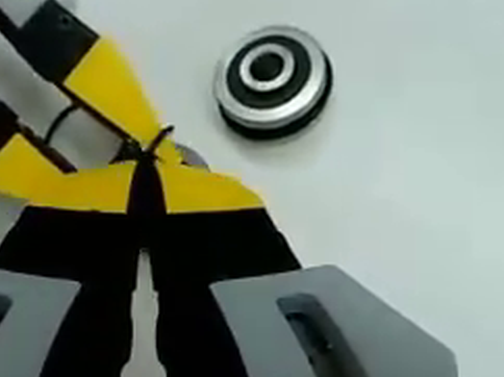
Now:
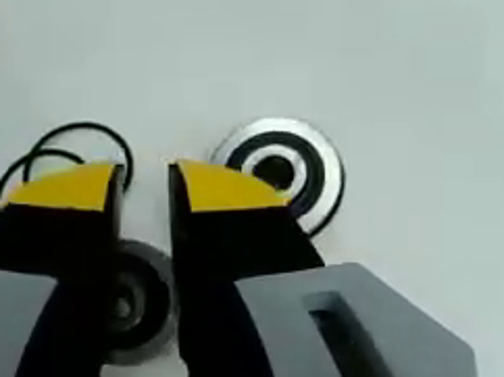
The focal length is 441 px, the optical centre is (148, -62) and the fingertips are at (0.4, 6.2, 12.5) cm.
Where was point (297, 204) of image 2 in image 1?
[285, 91]
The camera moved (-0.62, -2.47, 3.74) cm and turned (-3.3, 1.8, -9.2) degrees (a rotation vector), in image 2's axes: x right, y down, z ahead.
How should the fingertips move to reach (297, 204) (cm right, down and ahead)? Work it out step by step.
Same point in image 1: (285, 91)
Lens distortion: too large to triangulate
Estimated depth ≈ 10.2 cm
Right of the camera ≈ 4.1 cm
Down from the camera ≈ 7.4 cm
Offset = (right, down, depth) − fingertips = (4.1, 7.4, 10.2) − (0.4, 6.2, 12.5) = (3.7, 1.2, -2.3) cm
Between the fingers? maybe
